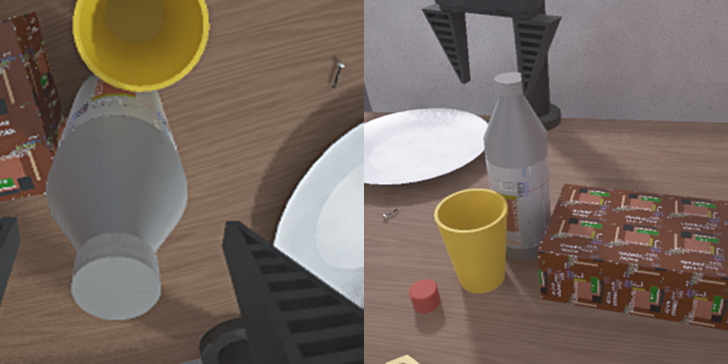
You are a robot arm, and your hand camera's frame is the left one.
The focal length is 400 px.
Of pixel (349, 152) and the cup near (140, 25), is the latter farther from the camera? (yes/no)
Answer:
No
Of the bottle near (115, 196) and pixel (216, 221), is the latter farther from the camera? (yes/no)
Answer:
Yes
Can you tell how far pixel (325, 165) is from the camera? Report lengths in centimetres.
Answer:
34.2 centimetres.
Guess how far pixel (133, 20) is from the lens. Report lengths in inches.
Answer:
Depth: 10.7 inches.
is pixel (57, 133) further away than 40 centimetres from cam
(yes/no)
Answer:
No
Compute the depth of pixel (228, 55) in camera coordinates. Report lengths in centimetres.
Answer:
That's 30.0 centimetres.
